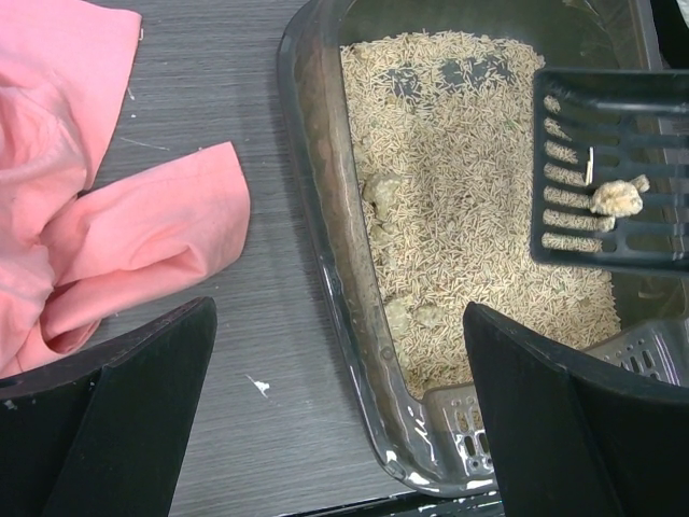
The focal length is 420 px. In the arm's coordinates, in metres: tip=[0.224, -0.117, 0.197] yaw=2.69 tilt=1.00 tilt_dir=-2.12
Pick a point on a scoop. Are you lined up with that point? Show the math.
Scoop: at (614, 172)
Going straight down, the gripper lands at: (303, 306)
Gap right in the picture: about 0.143 m
Gap up in the picture: about 0.068 m
Picture right, in the arm's axes = (cos(yaw), sin(yaw)) = (cos(2.69), sin(2.69)) = (-0.900, 0.436)
Picture up, in the arm's axes = (-sin(yaw), cos(yaw)) = (-0.436, -0.900)
Move = gap right * picture right + gap up * picture up = 0.143 * (-0.900, 0.436) + 0.068 * (-0.436, -0.900) = (-0.158, 0.001) m
New position = tip + move = (0.224, -0.117) + (-0.158, 0.001) = (0.066, -0.116) m
Length of the move = sqrt((-0.158)^2 + 0.001^2) = 0.158 m
Lined up (within 0.02 m)? 0.158 >= 0.02, so no
